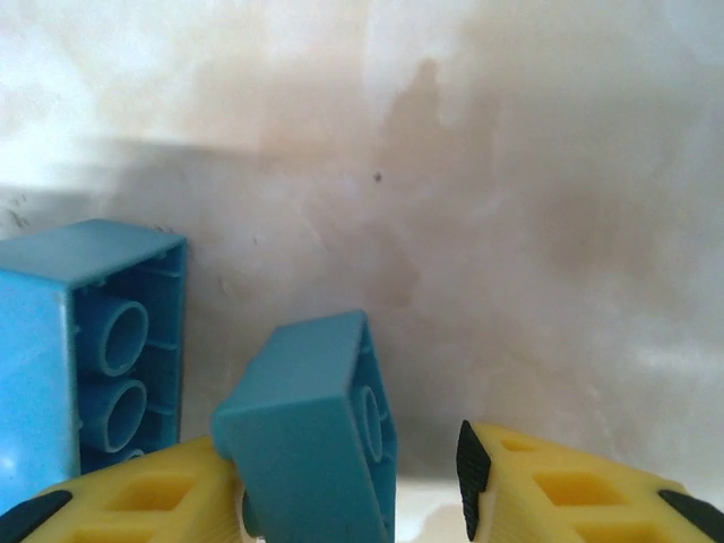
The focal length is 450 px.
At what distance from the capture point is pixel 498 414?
0.09 meters

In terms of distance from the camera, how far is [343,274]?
88 mm

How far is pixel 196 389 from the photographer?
0.10m

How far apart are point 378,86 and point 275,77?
0.060ft

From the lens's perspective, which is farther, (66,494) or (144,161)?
(144,161)

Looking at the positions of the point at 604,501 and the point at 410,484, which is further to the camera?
the point at 410,484

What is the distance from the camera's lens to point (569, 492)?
2.79 inches

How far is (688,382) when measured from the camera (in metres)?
0.09

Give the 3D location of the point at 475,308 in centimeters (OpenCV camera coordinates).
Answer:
(2.2, 0.6, 8.8)

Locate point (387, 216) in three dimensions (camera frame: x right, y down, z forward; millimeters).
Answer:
(5, -11, 84)

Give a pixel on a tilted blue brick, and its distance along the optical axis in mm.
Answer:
(311, 430), 61 mm

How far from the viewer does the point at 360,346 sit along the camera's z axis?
7.7cm

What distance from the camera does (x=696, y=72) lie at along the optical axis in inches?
2.87

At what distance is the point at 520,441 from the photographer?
7.9 cm

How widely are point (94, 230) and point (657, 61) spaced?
4.06 inches

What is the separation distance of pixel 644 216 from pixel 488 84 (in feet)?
0.12

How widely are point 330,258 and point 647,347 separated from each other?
2.56 inches
